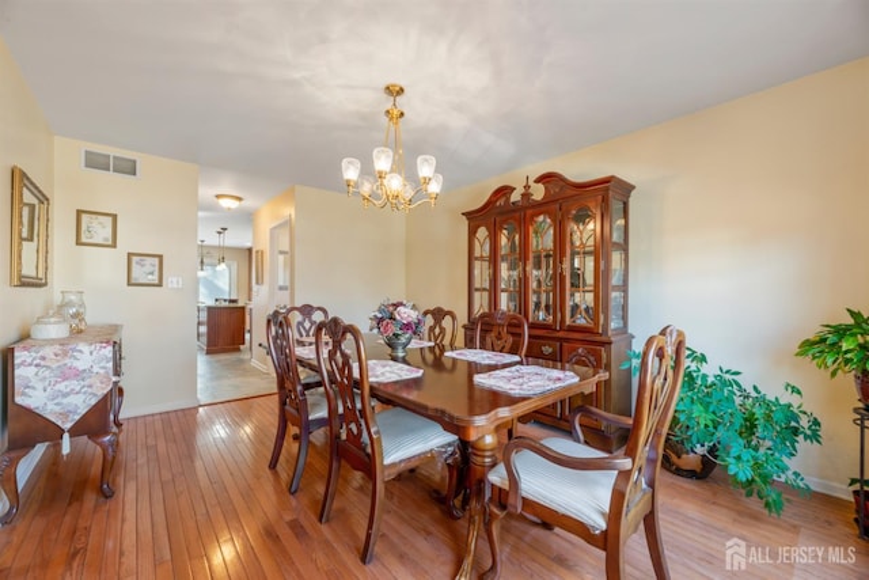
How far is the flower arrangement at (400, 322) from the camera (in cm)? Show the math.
Opposite edges: (369, 319), (424, 319)
True span ≈ 33.1 cm
Apparent span = 424 - 369 = 55 px
Focal length ≈ 370 px
Depth = focal length · true span / apparent span = 370 · 33.1 / 55 = 222.7 cm
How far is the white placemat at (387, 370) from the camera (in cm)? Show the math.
Opposite edges: (352, 371), (423, 371)
True span ≈ 35.5 cm
Apparent span = 423 - 352 = 71 px
Depth = focal length · true span / apparent span = 370 · 35.5 / 71 = 185.0 cm
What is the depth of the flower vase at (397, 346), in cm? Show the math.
Opposite edges: (383, 338), (412, 338)
True span ≈ 18.3 cm
Apparent span = 412 - 383 = 29 px
Depth = focal length · true span / apparent span = 370 · 18.3 / 29 = 233.5 cm
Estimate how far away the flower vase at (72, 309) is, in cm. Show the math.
Opposite edges: (70, 290), (73, 334)
True span ≈ 30.3 cm
Apparent span = √((73 - 70)² + (334 - 290)²) = 44 px
Depth = focal length · true span / apparent span = 370 · 30.3 / 44 = 254.8 cm
